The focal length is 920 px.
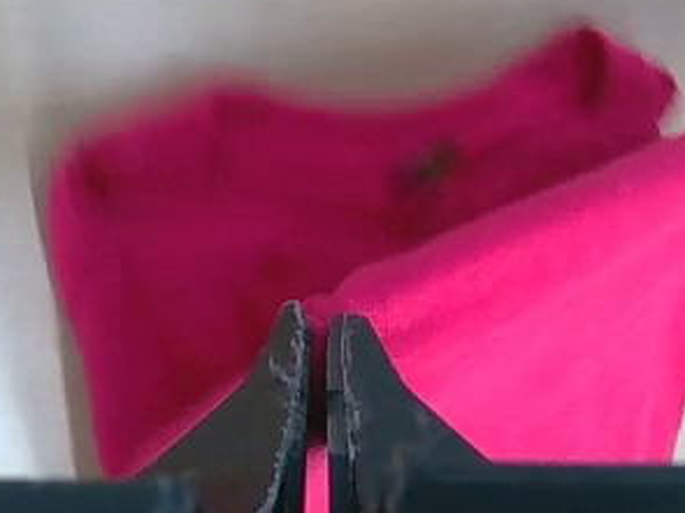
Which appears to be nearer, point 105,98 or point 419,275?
point 419,275

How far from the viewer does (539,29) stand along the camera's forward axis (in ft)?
0.984

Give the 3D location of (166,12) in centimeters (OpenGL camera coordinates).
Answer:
(-4.4, 6.1, -22.6)

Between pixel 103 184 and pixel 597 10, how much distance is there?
0.184 meters

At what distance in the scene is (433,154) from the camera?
278 mm

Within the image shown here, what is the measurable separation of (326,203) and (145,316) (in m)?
0.061

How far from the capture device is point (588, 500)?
3.4cm

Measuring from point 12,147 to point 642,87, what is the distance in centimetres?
21.1

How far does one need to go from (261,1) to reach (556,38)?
0.373 feet

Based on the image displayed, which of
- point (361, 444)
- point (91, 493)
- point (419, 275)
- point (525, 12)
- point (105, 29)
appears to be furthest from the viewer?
point (525, 12)

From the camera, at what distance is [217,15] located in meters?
0.234

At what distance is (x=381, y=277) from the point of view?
179mm

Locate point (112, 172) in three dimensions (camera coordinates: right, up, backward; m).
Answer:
(-0.057, 0.021, -0.227)

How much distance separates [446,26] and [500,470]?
0.840 ft

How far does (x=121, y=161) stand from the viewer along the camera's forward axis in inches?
8.91

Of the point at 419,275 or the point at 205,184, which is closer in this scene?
the point at 419,275

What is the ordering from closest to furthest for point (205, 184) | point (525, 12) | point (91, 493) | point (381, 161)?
point (91, 493)
point (205, 184)
point (381, 161)
point (525, 12)

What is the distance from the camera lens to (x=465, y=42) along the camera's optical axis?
28.3 cm

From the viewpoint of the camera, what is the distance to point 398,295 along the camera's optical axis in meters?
0.176

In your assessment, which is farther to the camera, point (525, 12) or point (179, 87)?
point (525, 12)

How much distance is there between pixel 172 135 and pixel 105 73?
0.023m

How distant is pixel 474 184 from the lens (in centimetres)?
28.9

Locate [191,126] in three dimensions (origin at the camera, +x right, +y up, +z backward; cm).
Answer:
(-3.9, 3.4, -23.3)
